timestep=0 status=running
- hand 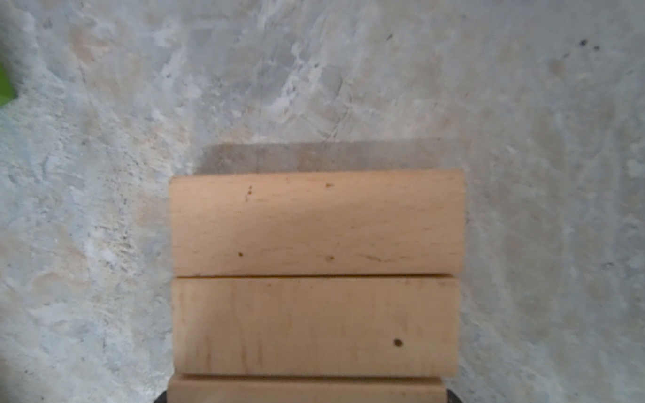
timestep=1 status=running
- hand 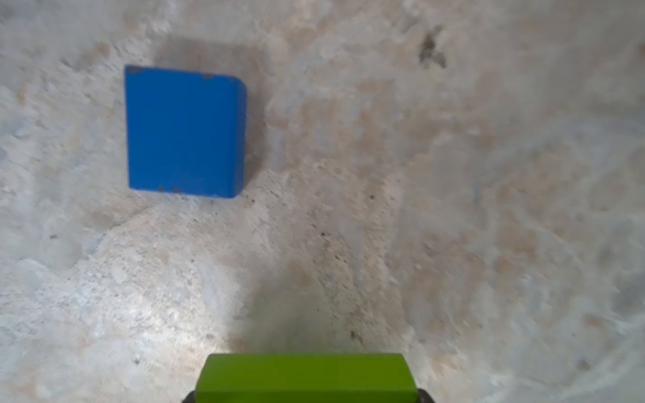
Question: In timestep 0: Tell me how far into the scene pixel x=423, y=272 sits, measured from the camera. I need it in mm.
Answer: The depth of pixel x=423, y=272 is 81 mm.

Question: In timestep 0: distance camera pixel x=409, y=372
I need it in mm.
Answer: The scene depth at pixel x=409, y=372 is 80 mm.

